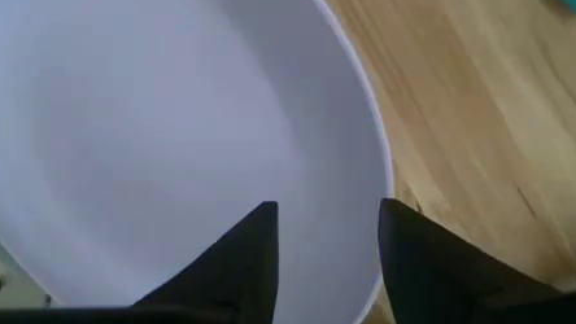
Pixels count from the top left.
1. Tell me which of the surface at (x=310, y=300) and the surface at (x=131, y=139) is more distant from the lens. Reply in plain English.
The surface at (x=131, y=139) sits farther back.
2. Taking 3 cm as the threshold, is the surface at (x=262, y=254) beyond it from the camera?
Yes
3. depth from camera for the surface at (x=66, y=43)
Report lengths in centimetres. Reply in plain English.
20.5 cm or so.
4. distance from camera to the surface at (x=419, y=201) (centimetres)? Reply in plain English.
That's 17.5 cm.
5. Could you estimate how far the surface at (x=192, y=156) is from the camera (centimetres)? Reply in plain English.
Around 20.9 cm.
